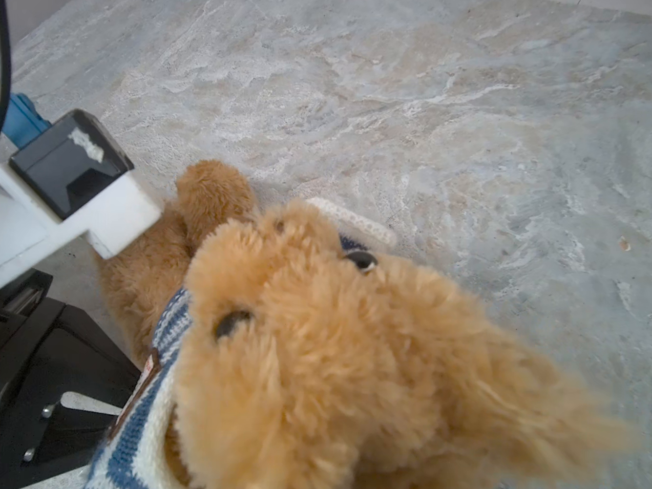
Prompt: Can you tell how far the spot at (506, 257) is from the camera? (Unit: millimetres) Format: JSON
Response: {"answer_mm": 283}

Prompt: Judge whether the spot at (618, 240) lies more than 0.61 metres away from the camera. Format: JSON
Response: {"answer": false}

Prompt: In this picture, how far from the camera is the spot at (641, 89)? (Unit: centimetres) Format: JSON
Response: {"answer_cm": 37.3}

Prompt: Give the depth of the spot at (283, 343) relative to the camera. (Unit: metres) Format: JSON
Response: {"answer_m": 0.076}

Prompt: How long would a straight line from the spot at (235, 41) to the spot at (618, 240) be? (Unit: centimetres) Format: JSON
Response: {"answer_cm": 44.4}

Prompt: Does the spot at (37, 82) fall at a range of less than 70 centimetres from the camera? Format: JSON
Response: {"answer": true}

